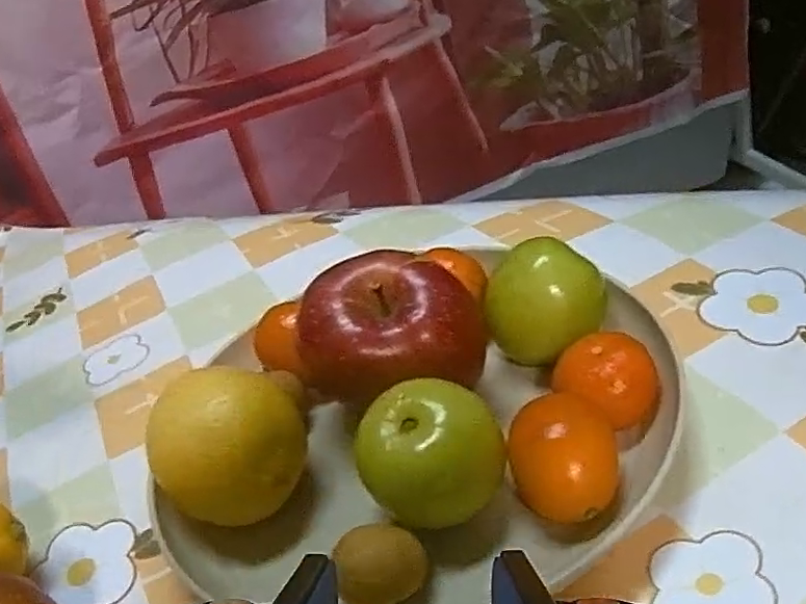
Q1. I'd like to know the width of the large yellow citrus seen at (x=225, y=432). Report lengths in meters. A rough figure will do. Leave out the unit.
A1. 0.06

Q2. How far does the bright red apple seen at (x=381, y=320) sit from the plate seen at (x=225, y=563) (meters)? A rough figure will do. Leave out the unit.
A2. 0.10

Q3. How far is the plate seen at (x=225, y=563) from where the picture was taken (meters)? A rough figure will do. Leave out the unit.
A3. 0.27

